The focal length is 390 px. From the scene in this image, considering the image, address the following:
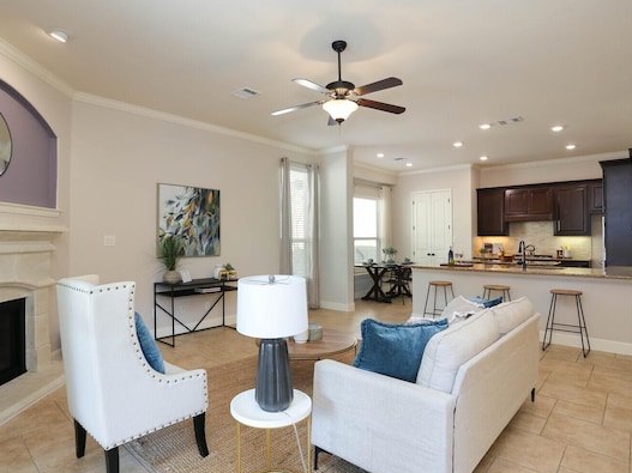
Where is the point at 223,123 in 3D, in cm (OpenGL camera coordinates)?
(-127, 154, -533)

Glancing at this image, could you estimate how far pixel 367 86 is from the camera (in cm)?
294

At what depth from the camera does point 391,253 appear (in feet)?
29.1

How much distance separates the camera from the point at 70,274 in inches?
158

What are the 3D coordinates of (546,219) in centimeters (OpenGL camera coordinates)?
(453, 33, -797)

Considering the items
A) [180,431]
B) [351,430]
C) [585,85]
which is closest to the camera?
[351,430]

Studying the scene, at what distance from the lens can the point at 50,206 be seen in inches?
147

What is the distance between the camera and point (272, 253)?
6.29 m

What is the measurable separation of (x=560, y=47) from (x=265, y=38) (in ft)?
7.95

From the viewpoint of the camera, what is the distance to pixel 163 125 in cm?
490

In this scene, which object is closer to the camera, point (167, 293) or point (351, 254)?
point (167, 293)

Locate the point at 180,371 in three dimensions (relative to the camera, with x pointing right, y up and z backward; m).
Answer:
(-0.83, -0.83, -2.34)

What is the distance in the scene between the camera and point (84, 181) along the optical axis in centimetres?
415

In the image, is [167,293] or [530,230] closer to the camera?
[167,293]

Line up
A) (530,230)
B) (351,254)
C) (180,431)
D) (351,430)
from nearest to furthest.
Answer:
(351,430)
(180,431)
(351,254)
(530,230)

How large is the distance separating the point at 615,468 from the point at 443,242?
22.2 ft

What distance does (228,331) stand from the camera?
17.5 feet

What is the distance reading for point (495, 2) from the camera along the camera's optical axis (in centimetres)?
272

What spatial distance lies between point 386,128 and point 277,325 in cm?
457

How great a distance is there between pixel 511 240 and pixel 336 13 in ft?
23.8

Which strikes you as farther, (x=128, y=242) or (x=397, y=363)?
(x=128, y=242)

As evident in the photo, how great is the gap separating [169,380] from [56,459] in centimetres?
93

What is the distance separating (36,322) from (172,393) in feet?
7.18
